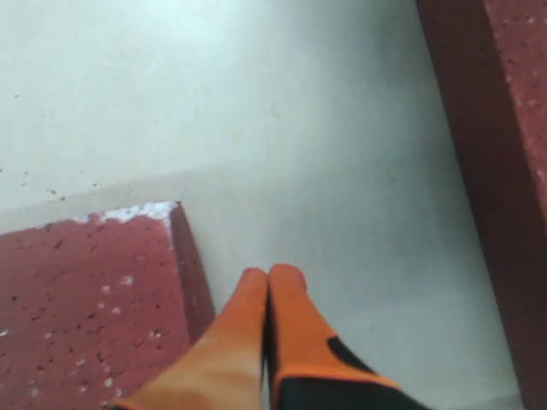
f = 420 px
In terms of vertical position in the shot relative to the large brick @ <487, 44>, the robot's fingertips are further down.
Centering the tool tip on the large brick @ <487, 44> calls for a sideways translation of 7.4 centimetres right.
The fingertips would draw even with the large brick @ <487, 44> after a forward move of 4.9 centimetres.
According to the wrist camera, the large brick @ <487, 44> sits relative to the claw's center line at 6.7 centimetres up.
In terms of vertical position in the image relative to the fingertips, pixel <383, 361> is further down.
